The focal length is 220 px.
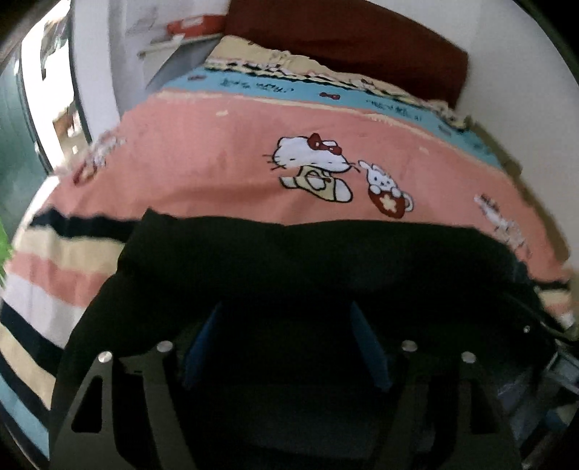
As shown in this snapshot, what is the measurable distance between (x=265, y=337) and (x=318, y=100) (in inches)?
28.29

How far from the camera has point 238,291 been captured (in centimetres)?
12.5

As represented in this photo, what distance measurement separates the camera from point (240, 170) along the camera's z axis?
0.307 meters

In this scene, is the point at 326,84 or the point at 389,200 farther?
the point at 326,84

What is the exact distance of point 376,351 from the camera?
7.8 centimetres

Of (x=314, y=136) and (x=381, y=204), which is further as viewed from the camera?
(x=314, y=136)

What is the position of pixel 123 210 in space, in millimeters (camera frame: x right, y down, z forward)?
(-206, -41, 223)

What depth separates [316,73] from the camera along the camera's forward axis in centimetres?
79.4

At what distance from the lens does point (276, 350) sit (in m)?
0.109

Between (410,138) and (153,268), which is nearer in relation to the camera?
(153,268)

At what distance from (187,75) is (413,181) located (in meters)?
0.922

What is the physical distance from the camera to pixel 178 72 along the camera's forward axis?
0.790m

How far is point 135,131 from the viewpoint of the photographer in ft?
1.181

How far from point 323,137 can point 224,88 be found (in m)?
0.435

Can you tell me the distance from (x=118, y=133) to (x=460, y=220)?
783 millimetres

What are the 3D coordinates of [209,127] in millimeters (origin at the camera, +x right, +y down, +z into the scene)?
(-155, -232, 382)

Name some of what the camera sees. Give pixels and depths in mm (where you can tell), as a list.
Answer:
- pink cartoon-print bedspread (203, 156): 317 mm
- large black garment (308, 260)

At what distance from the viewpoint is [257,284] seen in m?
0.126
